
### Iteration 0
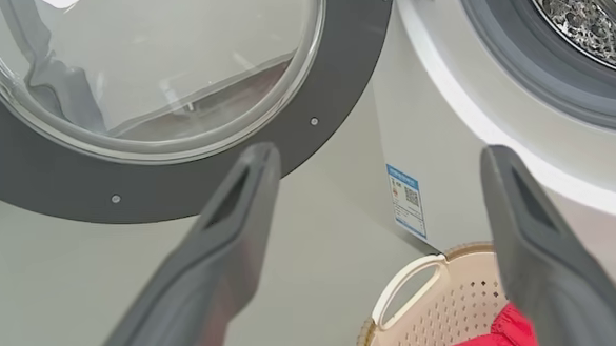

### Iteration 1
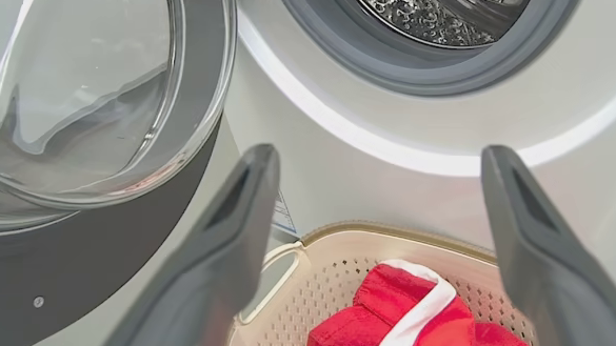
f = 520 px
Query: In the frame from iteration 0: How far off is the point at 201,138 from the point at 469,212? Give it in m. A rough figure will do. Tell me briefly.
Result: ~0.31 m
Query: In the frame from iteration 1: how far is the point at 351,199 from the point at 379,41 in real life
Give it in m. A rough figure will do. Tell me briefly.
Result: Straight line: 0.20 m.

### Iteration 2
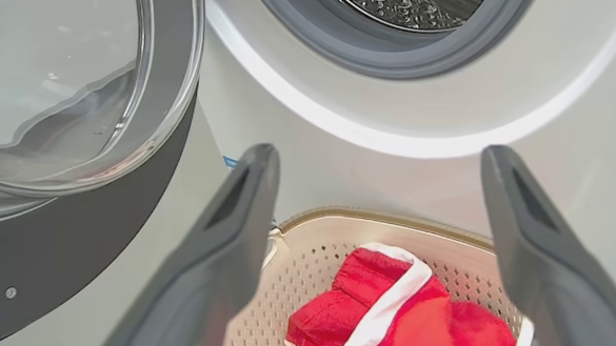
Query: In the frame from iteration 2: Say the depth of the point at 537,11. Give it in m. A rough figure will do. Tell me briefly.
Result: Maybe 0.34 m.
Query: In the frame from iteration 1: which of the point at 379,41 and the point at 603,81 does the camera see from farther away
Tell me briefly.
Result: The point at 379,41, I'd say.

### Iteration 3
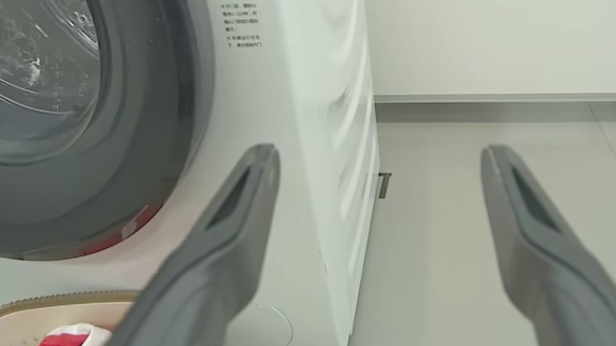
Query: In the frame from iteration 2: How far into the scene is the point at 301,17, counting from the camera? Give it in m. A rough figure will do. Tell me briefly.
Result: 0.47 m or so.
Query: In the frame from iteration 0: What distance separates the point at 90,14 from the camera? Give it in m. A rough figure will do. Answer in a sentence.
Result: The point at 90,14 sits about 0.39 m away.

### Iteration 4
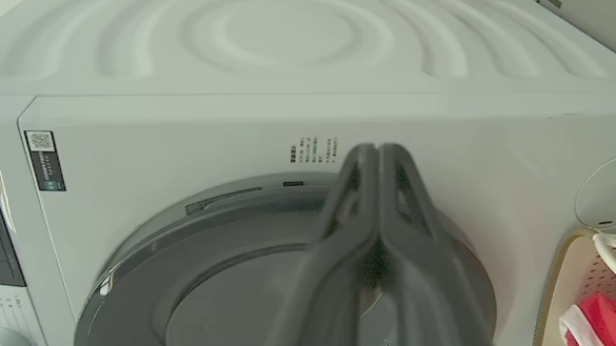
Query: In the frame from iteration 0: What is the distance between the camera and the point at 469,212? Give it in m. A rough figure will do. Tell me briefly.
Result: Close to 0.60 m.
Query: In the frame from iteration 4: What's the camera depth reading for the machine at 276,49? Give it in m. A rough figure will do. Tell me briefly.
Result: Roughly 0.58 m from the viewpoint.
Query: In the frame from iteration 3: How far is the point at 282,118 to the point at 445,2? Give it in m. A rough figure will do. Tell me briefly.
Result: About 0.58 m apart.
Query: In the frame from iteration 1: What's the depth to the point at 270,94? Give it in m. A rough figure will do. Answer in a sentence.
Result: It's 0.58 m away.
